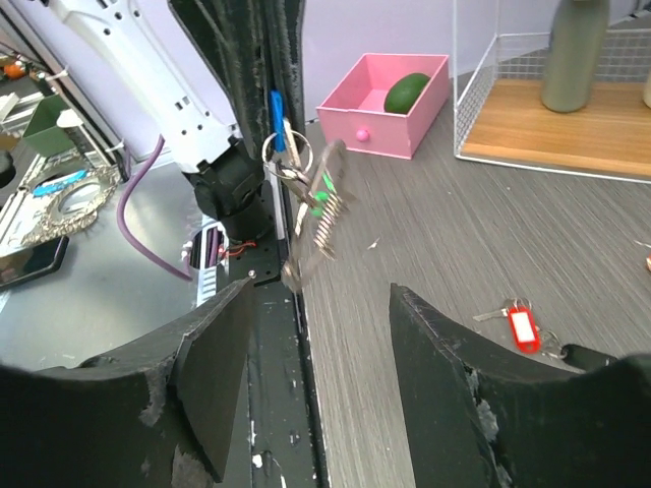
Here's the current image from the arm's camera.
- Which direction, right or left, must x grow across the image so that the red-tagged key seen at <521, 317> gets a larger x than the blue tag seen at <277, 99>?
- Right.
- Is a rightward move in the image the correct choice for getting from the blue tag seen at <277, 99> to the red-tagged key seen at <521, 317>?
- Yes.
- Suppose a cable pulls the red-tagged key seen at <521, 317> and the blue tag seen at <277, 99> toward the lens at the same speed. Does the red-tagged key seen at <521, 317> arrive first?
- No.
